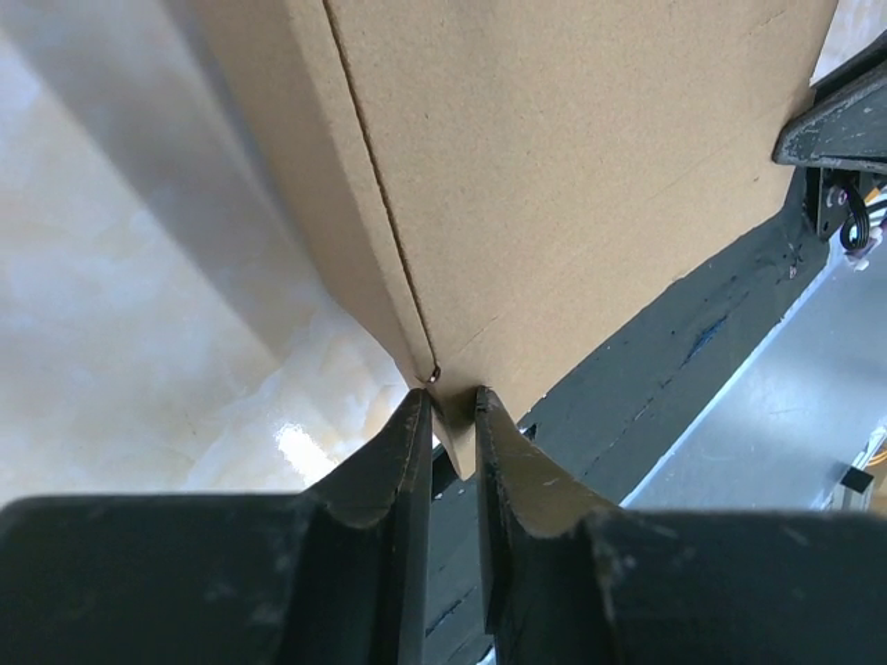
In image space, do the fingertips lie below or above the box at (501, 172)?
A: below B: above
A

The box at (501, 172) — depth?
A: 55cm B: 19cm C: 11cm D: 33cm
C

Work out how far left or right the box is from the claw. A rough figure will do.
1cm to the right

